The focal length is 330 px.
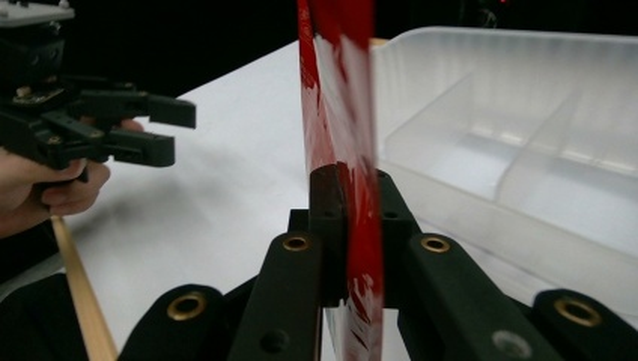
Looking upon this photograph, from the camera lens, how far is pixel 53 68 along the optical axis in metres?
0.251

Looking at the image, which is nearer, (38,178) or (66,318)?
(38,178)

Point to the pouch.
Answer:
[342,98]

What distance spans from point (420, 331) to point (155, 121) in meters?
0.281

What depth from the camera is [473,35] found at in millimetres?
273

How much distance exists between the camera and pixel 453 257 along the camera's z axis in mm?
68

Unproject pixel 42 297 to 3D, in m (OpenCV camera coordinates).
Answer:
(-0.297, 0.126, 0.350)

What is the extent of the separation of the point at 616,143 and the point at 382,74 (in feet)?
0.599

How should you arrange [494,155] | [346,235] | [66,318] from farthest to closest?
[66,318], [494,155], [346,235]

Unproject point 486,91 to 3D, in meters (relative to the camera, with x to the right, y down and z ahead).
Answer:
(0.147, -0.078, 0.285)

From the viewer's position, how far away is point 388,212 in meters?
0.082

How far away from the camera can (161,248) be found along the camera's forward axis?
0.907 feet

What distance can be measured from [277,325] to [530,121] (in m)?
0.294

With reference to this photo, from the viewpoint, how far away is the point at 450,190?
19.5 centimetres

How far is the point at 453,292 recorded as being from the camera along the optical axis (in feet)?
0.189

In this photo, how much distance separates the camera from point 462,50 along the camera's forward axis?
28.4 cm

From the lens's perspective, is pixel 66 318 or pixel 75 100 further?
pixel 66 318
